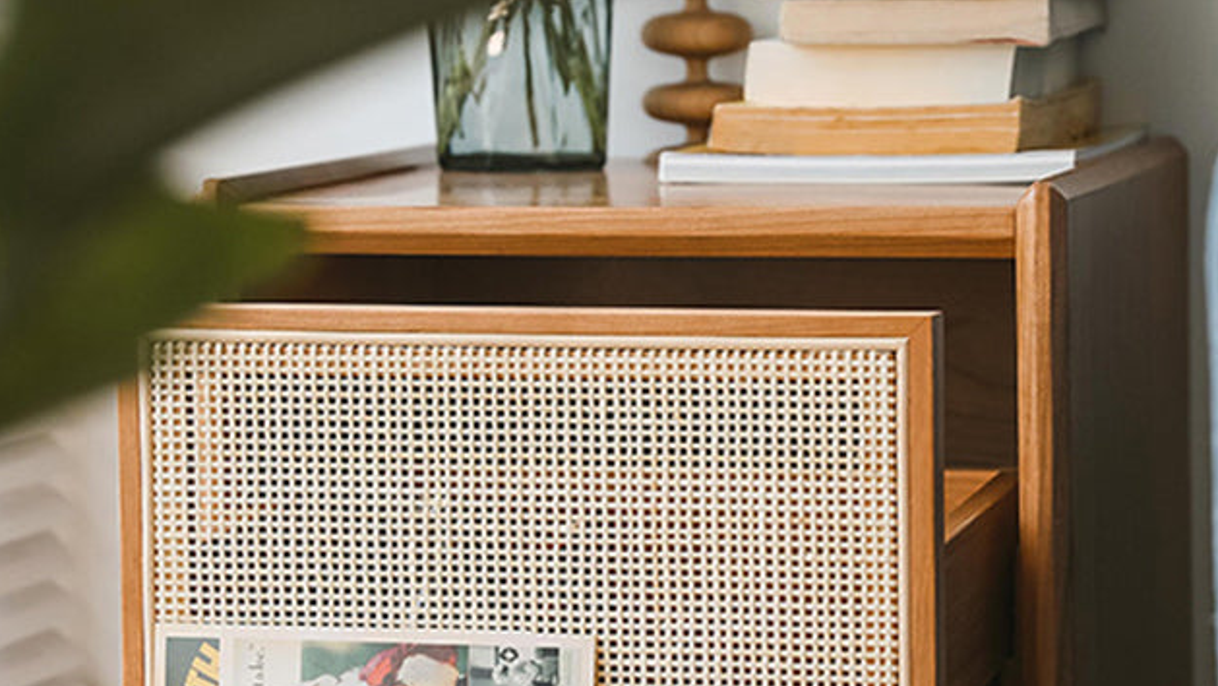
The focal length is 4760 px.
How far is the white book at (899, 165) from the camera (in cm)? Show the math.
Edge pixels: (654, 168), (1137, 143)
True size ≈ 28.2 cm
Size in pixels = √((1137 - 654)² + (168 - 143)²) = 484 px
Depth = focal length · true size / size in pixels = 4760 · 28.2 / 484 = 277.3 cm
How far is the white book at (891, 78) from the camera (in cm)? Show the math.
Edge pixels: (745, 72), (1078, 74)
True size ≈ 19.7 cm
Size in pixels = √((1078 - 745)² + (74 - 72)²) = 333 px
Depth = focal length · true size / size in pixels = 4760 · 19.7 / 333 = 281.6 cm
